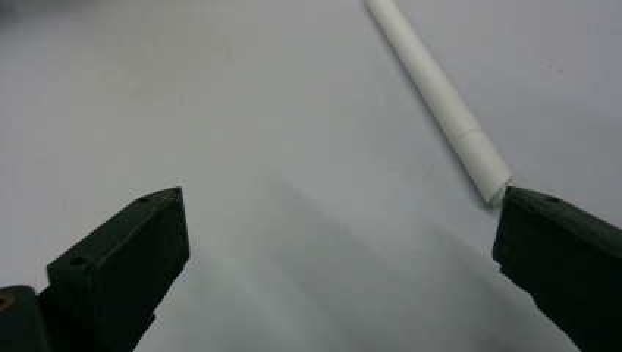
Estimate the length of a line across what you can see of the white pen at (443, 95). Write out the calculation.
True span ≈ 1.3 cm
Endpoints: (427, 106), (454, 90)
Span in pixels = √((454 − 427)² + (106 − 90)²) = 31 px
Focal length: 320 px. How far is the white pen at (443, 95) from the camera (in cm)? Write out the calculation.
Depth = focal length × true span ÷ span in pixels = 320 × 1.3 ÷ 31 = 13.4 cm
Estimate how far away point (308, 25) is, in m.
0.19
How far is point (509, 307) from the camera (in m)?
0.10
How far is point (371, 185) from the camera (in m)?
0.13
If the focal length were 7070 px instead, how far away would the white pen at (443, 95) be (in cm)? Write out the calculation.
Depth = focal length × true span ÷ span in pixels = 7070 × 1.3 ÷ 31 = 296.5 cm
